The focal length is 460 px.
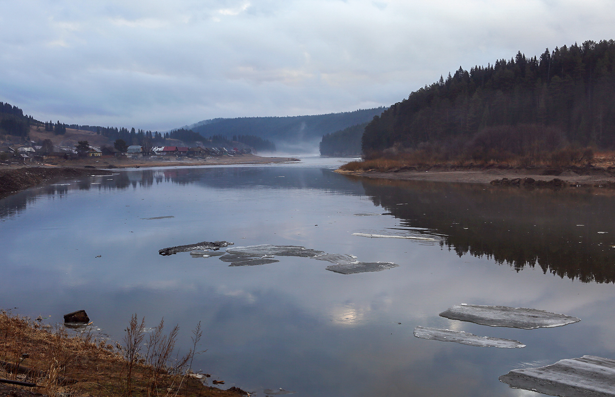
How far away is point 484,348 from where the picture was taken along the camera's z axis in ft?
29.9

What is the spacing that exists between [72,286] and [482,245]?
14889mm

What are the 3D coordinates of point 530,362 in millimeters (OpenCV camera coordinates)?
(4109, 3032, 8406)

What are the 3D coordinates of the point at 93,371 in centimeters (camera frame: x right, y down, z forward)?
(-341, 276, 726)

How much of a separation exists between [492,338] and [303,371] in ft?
13.6

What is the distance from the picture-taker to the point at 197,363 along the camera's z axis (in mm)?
8570

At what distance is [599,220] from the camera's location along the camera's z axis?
23594mm

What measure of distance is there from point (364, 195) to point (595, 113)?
53.4m

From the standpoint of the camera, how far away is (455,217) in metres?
25.5

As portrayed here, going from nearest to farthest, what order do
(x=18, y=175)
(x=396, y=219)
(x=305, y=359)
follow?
(x=305, y=359) < (x=396, y=219) < (x=18, y=175)

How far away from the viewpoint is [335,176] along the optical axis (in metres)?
71.5

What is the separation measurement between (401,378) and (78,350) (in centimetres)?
583

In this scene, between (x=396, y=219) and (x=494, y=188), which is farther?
(x=494, y=188)

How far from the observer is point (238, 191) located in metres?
45.4

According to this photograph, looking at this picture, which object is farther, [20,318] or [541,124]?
[541,124]

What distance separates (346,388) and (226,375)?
2146 mm

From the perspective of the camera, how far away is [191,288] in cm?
1313

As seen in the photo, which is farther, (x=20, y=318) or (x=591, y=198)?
(x=591, y=198)

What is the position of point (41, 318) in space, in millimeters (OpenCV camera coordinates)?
(-6211, 2804, 10656)

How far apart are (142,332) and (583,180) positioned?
156 ft

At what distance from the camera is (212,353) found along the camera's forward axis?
8977mm

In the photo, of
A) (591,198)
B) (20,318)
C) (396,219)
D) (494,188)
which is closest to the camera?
(20,318)

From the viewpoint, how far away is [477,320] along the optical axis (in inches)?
413
